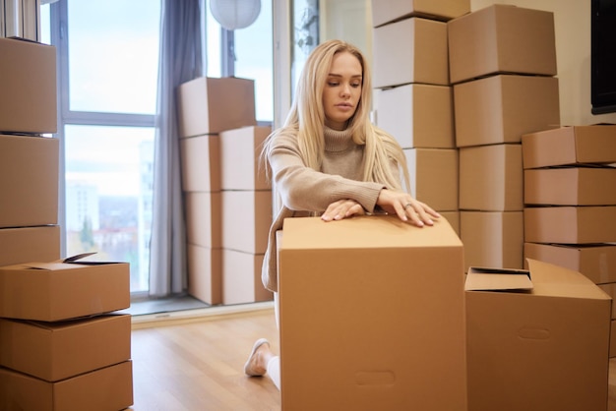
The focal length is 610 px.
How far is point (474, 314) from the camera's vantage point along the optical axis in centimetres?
134

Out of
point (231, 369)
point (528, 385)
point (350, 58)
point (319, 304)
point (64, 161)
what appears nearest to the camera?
point (319, 304)

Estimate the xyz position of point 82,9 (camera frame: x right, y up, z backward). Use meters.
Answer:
(-1.31, 1.13, -3.51)

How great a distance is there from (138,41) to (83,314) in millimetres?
2492

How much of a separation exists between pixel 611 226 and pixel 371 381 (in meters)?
1.54

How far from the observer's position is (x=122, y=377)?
1715 mm

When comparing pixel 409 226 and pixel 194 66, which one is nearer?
pixel 409 226

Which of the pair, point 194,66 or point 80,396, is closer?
point 80,396

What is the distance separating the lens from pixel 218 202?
354 cm

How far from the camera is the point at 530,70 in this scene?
234 centimetres

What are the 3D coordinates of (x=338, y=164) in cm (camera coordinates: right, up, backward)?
(8, 11, -159)

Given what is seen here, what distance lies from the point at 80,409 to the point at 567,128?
5.86ft

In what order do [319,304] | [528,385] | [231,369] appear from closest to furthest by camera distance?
1. [319,304]
2. [528,385]
3. [231,369]

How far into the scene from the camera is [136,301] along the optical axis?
3.67 m

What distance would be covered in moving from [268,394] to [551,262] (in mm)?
1133

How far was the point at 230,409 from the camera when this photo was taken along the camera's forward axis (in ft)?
5.65

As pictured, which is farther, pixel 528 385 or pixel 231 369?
pixel 231 369

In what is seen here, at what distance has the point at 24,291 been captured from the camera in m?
1.61

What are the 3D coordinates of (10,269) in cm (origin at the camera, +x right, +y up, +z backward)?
(-81, -17, -164)

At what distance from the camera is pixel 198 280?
371 cm

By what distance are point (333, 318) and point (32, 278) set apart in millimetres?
982

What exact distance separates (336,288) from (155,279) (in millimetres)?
2916

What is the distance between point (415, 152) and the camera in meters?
2.42
